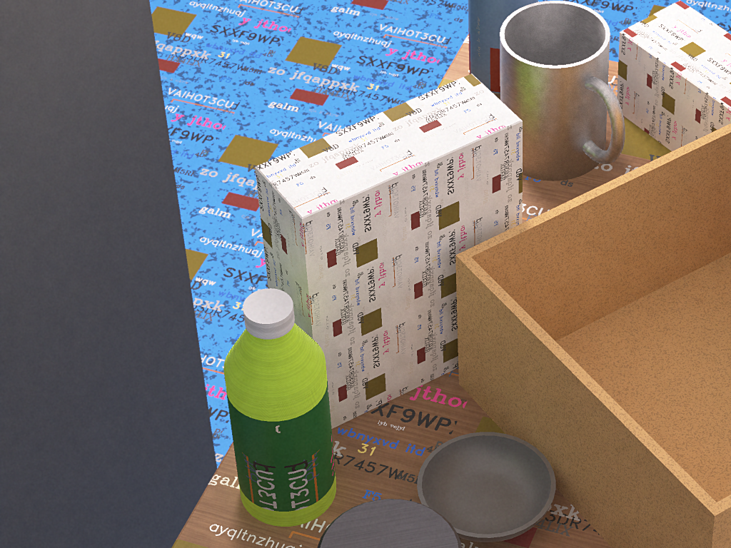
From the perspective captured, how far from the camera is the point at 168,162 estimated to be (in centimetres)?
199.3

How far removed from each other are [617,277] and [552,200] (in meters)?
0.129

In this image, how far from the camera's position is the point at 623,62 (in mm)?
1626

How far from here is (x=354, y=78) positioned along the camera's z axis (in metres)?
3.005

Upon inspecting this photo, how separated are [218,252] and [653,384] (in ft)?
4.488

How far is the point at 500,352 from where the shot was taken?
4.549 feet

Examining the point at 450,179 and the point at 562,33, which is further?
the point at 562,33

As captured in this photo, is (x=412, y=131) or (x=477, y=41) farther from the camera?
(x=477, y=41)

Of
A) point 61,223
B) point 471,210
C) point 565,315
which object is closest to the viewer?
point 471,210

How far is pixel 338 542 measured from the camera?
1208mm

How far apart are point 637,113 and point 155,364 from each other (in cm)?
62.7

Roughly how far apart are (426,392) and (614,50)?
1.635 metres

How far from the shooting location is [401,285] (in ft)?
4.573

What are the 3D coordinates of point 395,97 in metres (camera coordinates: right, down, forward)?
(0.041, -0.241, 2.971)

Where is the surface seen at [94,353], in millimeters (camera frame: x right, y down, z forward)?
(-241, 71, 1934)

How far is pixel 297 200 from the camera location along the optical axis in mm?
1317

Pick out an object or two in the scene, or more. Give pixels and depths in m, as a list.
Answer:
- mug (560, 92): 1.552 m
- bowl (487, 485): 1.398 m

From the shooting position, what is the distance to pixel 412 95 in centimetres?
297.3
